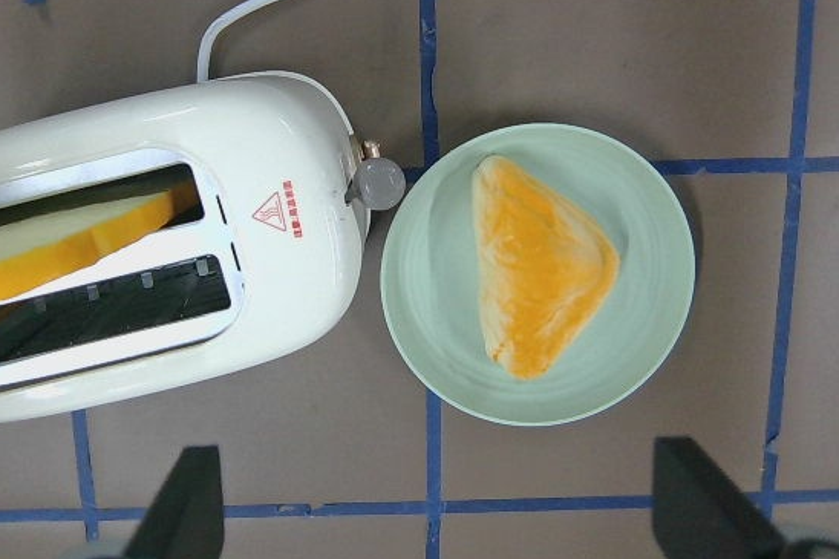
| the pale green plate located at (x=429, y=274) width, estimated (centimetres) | 20 |
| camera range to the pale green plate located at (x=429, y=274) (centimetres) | 47 |
